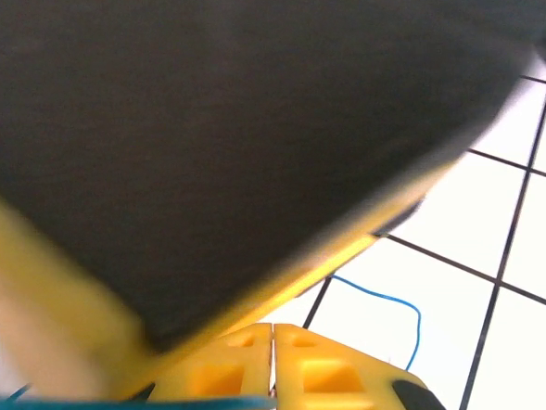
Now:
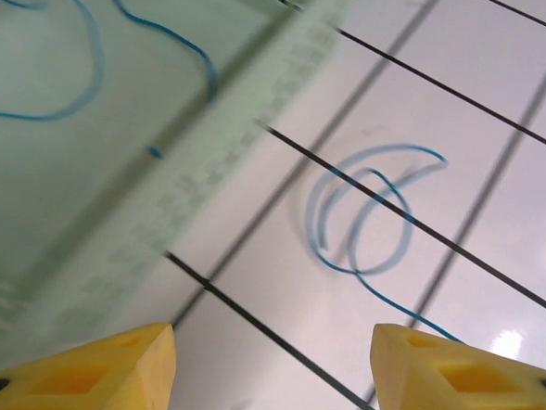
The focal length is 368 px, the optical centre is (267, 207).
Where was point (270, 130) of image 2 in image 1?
hidden
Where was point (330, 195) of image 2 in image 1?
hidden
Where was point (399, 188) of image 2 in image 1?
hidden
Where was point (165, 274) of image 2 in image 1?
hidden
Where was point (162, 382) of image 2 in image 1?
on the gripper
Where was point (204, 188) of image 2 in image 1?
hidden
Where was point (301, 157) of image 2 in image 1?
hidden
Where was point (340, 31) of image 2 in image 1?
hidden
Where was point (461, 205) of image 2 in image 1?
hidden
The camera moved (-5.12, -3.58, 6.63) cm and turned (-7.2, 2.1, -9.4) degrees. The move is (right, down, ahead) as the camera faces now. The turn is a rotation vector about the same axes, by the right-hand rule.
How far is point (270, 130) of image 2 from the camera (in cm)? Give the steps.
Same point in image 1: hidden, so can't triangulate
Depth by eye ≈ 23.4 cm
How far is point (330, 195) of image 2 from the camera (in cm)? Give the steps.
Same point in image 1: hidden, so can't triangulate
Depth by eye ≈ 21.9 cm
